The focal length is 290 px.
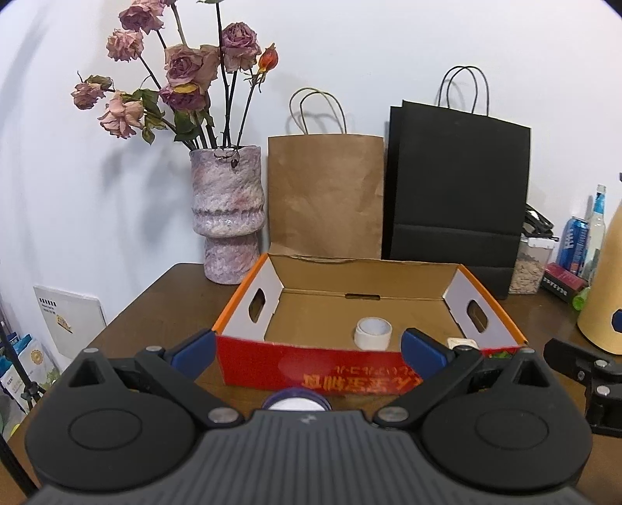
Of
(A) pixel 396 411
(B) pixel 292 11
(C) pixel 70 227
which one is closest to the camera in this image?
(A) pixel 396 411

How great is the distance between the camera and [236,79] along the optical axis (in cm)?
48.5

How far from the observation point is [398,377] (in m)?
0.262

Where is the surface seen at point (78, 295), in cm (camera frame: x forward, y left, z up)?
(72.4, 75.5, -11.7)

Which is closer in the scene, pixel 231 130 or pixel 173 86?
pixel 173 86

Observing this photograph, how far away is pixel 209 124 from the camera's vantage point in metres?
0.388

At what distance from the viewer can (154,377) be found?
72mm

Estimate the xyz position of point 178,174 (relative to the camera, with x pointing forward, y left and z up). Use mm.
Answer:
(567, 285, 185)

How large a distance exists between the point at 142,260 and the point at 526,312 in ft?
2.841

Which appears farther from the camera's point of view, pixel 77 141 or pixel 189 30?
pixel 77 141

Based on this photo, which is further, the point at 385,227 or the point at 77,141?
the point at 77,141

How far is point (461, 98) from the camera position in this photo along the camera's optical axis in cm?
46.1

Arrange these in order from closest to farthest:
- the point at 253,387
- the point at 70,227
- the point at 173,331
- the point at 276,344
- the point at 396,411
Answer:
the point at 396,411, the point at 276,344, the point at 253,387, the point at 173,331, the point at 70,227

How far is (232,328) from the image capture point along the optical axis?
0.302m

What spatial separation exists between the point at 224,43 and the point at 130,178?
0.435 meters

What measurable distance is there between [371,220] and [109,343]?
0.465 metres

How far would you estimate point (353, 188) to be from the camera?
0.483 m

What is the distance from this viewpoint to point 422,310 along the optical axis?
44.6 centimetres

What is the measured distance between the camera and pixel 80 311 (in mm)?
735

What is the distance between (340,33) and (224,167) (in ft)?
1.156

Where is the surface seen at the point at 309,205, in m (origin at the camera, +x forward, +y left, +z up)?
(0.505, 0.001, 0.095)

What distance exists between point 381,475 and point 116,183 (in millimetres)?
763

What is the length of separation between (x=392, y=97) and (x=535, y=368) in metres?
0.538
